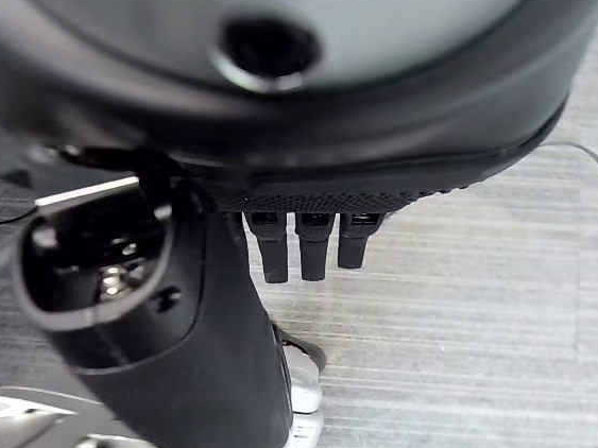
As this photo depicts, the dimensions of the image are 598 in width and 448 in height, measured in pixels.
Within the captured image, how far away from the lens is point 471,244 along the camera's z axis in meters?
0.63

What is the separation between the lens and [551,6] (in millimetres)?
48

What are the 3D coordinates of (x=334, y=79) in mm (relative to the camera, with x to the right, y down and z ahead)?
(5, -20, 45)

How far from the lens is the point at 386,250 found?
0.65 meters

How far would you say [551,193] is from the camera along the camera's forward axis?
2.046ft

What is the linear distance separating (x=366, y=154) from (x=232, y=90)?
27mm

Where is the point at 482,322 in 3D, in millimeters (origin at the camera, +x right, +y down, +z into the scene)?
(361, 194, 609)

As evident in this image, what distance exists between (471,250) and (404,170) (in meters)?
0.65

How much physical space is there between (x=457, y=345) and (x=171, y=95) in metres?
0.70

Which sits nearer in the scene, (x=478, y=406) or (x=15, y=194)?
(x=478, y=406)

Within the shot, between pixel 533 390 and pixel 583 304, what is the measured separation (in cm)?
19.2

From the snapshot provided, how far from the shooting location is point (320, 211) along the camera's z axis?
9.4 centimetres

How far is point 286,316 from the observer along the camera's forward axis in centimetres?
65.8

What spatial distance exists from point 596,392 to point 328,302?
0.54m

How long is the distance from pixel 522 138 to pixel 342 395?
0.67 metres

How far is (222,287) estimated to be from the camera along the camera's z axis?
0.216 feet

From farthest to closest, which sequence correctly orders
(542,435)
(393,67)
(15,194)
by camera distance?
(15,194)
(542,435)
(393,67)

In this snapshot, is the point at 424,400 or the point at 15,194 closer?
the point at 424,400

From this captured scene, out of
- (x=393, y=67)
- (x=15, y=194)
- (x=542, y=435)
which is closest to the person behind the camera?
(x=393, y=67)

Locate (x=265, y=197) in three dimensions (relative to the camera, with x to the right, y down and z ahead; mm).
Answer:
(-9, -7, 82)

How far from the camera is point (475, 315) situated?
2.007 ft

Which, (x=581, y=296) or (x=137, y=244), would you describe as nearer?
(x=137, y=244)

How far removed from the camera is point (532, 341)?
0.59m
